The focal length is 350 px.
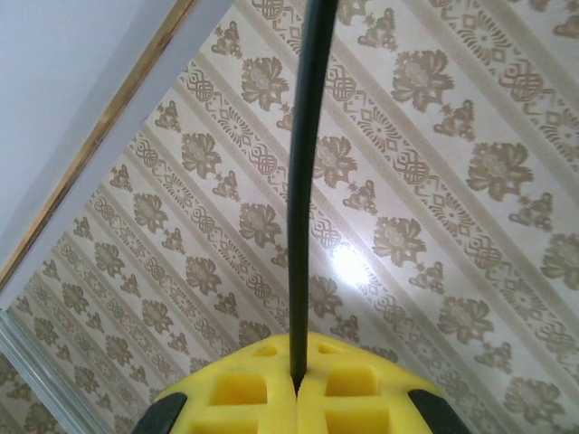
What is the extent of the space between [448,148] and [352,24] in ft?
0.597

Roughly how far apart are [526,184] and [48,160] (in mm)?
2405

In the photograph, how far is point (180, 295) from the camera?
59.9 centimetres

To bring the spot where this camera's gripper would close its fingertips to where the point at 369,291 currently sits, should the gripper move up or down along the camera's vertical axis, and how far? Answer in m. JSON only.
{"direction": "down", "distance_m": 0.067}

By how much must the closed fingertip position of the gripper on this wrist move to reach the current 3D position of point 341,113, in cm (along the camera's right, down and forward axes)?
(6.0, -16.4, 34.4)

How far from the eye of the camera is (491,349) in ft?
1.478

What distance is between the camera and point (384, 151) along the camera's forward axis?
432 millimetres

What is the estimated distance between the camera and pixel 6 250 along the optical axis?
2278 mm

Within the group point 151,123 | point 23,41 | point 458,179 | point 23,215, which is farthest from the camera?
point 23,215

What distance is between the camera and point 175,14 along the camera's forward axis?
186.7cm

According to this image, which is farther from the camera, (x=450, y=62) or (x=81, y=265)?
(x=81, y=265)

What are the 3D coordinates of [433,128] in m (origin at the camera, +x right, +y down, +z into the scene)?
(0.164, -0.102, 0.408)

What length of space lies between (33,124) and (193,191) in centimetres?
182.2

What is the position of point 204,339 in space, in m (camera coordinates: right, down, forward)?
(-0.152, 0.212, 0.608)

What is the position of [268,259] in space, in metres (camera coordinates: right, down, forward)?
(-0.035, 0.063, 0.525)

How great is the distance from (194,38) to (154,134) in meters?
1.618

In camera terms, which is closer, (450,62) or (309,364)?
(309,364)

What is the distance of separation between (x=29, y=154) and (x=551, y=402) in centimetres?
240.1

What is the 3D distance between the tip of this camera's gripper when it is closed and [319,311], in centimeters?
44.0

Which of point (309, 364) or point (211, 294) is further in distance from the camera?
point (211, 294)

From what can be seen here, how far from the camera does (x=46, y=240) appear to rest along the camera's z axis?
2.413m

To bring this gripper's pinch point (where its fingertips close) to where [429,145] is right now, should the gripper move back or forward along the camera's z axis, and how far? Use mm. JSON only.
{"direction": "forward", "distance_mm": 320}

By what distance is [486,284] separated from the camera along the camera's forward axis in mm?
432

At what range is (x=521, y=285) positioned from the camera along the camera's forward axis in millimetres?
419

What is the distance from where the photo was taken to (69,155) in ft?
7.022

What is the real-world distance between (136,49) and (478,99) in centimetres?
202.8

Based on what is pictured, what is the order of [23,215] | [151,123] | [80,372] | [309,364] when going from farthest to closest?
[23,215]
[80,372]
[151,123]
[309,364]
